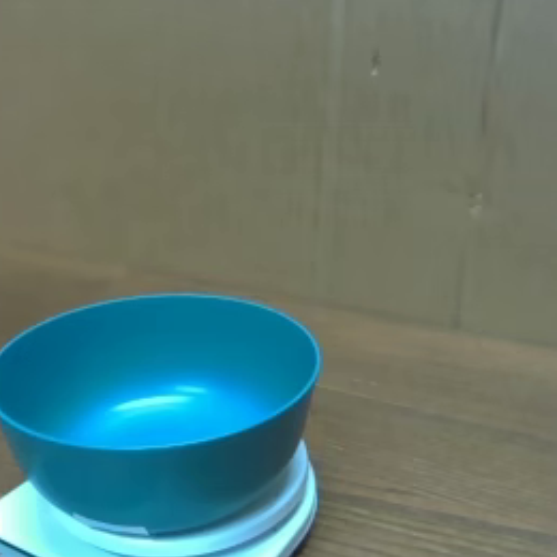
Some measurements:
Operator: How wide is the blue bowl located at (x=151, y=390), so I know how far to open the claw?
Robot: Roughly 0.136 meters.
